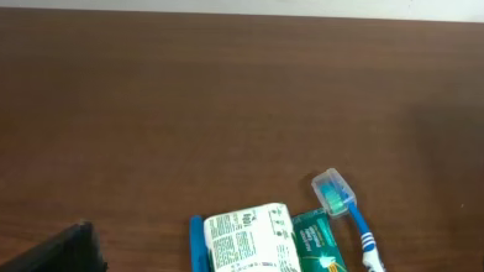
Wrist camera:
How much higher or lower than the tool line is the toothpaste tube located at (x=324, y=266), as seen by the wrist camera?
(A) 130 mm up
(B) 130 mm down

B

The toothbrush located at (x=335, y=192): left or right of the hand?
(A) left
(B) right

B

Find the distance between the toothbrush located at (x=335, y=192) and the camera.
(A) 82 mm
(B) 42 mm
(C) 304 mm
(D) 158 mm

C

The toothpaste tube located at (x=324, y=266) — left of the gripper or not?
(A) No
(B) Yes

A

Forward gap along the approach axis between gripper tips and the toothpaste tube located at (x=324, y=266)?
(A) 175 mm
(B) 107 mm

B

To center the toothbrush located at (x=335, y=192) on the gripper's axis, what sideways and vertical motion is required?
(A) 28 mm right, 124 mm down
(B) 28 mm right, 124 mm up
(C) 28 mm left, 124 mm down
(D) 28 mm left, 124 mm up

A

